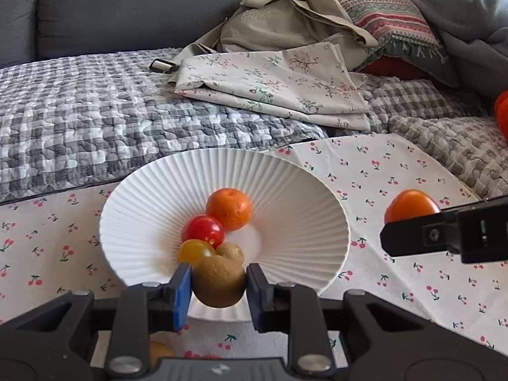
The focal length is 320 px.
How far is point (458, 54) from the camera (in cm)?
52.7
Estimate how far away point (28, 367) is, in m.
0.051
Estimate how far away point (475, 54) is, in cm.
47.4
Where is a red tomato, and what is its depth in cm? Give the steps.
Location: (205, 228)
Edge pixels: (185, 226), (224, 234)
Size in pixels = √((224 - 185)² + (234 - 226)²) = 40 px
Real size ≈ 3.4 cm
Depth = focal length × real size / size in pixels = 320 × 3.4 / 40 = 27.2 cm
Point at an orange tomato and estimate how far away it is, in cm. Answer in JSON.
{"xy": [411, 203], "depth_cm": 15.1}
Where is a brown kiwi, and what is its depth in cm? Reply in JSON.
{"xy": [218, 277], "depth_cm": 14.5}
